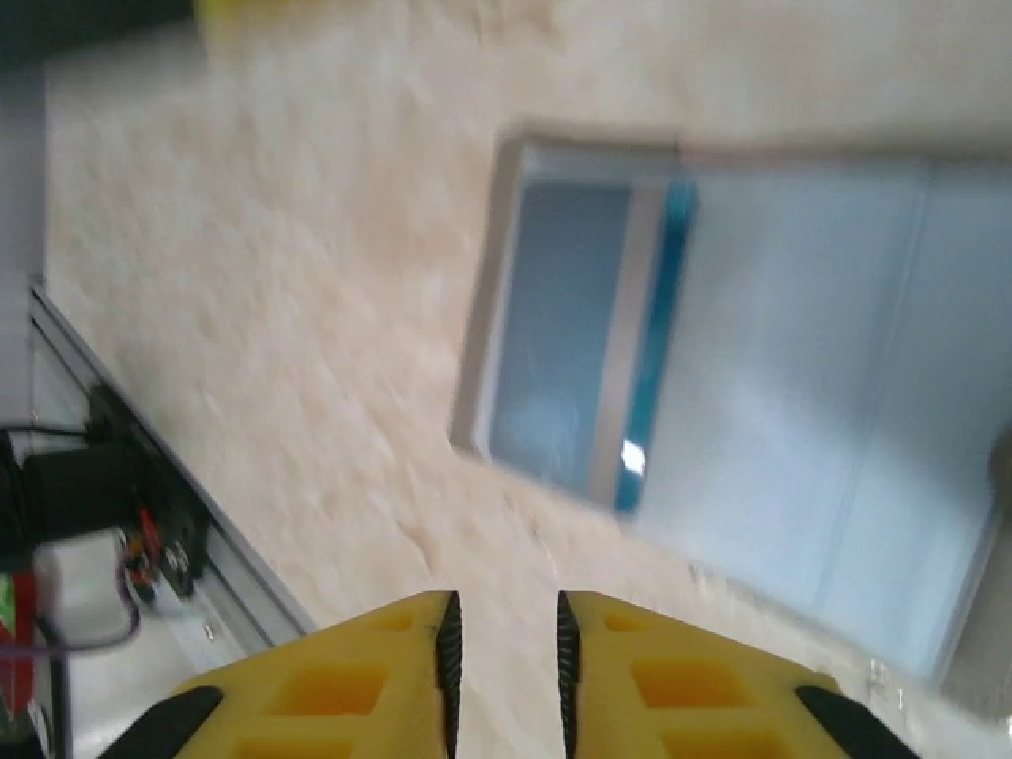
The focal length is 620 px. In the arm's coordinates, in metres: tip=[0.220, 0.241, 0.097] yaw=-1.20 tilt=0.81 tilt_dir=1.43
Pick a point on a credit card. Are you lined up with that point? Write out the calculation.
Credit card: at (652, 372)
Where the gripper would land if lowered straight down: (737, 504)
Error right in the picture ≈ -0.019 m
Error up in the picture ≈ 0.033 m
Picture right, in the arm's axes = (cos(yaw), sin(yaw)) = (cos(-1.20), sin(-1.20)) = (0.362, -0.932)
Picture up, in the arm's axes = (-sin(yaw), cos(yaw)) = (0.932, 0.362)
Move = error right × picture right + error up × picture up = -0.019 × (0.362, -0.932) + 0.033 × (0.932, 0.362) = (0.024, 0.030) m
Goal = tip + move = (0.220, 0.241) + (0.024, 0.030) = (0.244, 0.271) m
Length of the move = √(0.024² + 0.030²) = 0.038 m
Lined up (within 0.02 m)? 0.038 ≥ 0.02, so no
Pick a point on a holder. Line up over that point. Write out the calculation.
Holder: at (791, 397)
Where the gripper would land if lowered straight down: (737, 504)
Error right in the picture ≈ 0.012 m
Error up in the picture ≈ 0.028 m
Picture right, in the arm's axes = (cos(yaw), sin(yaw)) = (cos(-1.20), sin(-1.20)) = (0.362, -0.932)
Picture up, in the arm's axes = (-sin(yaw), cos(yaw)) = (0.932, 0.362)
Move = error right × picture right + error up × picture up = 0.012 × (0.362, -0.932) + 0.028 × (0.932, 0.362) = (0.030, -0.001) m
Goal = tip + move = (0.220, 0.241) + (0.030, -0.001) = (0.250, 0.240) m
Length of the move = √(0.030² + (-0.001)²) = 0.030 m
Lined up already (within 0.02 m)? 0.030 ≥ 0.02, so no
